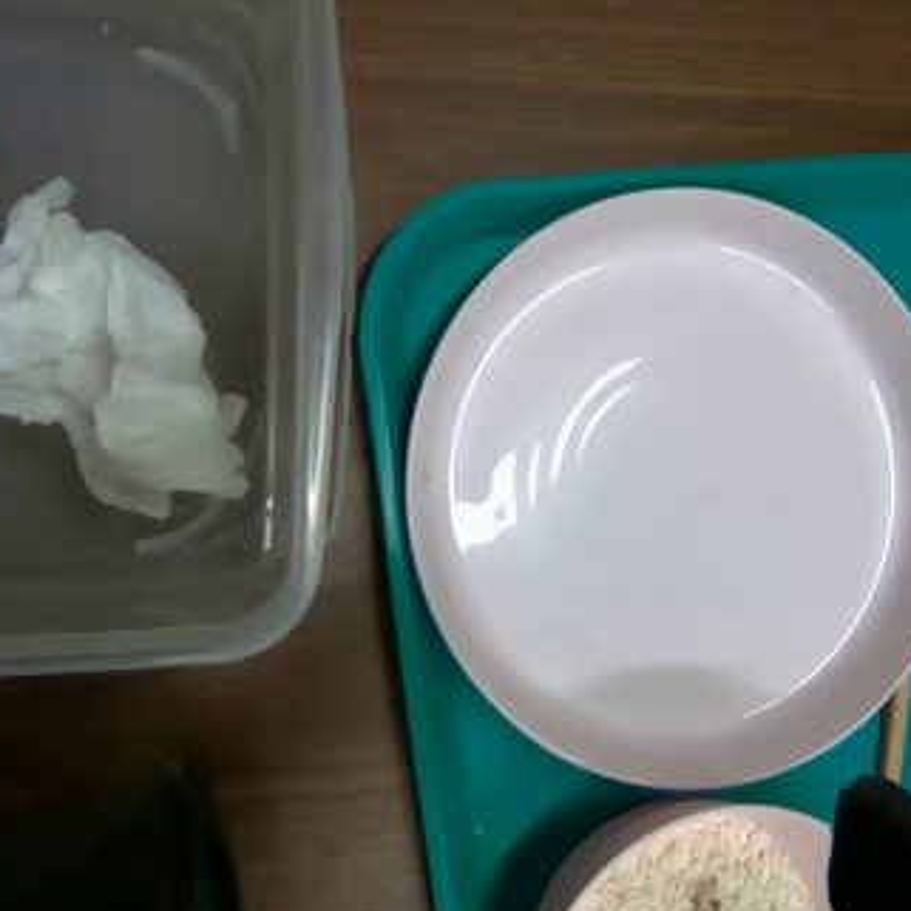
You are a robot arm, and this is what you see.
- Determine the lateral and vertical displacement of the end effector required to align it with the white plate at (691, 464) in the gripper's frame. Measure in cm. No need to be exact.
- Right: 6 centimetres / down: 6 centimetres.
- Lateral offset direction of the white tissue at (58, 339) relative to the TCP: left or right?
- Left.
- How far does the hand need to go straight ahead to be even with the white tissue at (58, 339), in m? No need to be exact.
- Around 0.15 metres.
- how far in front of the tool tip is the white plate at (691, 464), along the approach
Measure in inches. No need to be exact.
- Around 8 inches.
